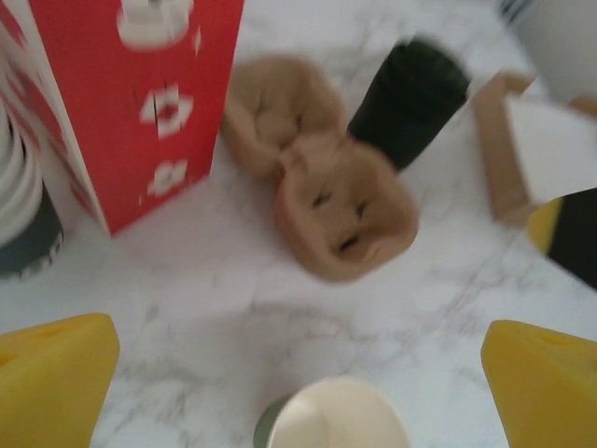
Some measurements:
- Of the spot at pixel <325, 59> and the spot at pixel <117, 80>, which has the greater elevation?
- The spot at pixel <117, 80> is higher.
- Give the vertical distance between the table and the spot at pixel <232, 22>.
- It's 177 millimeters up.
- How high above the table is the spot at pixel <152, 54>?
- It's 173 millimeters up.
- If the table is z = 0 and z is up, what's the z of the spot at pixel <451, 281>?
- Its height is 0 millimeters.
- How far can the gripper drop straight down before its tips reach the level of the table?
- The drop is 230 millimeters.
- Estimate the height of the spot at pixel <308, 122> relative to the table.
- Its height is 56 millimeters.
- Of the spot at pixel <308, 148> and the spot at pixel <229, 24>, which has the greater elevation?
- It's the spot at pixel <229, 24>.
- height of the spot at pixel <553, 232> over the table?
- Its height is 186 millimeters.
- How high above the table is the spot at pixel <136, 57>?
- Its height is 176 millimeters.
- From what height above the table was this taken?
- The camera is at 325 millimeters.
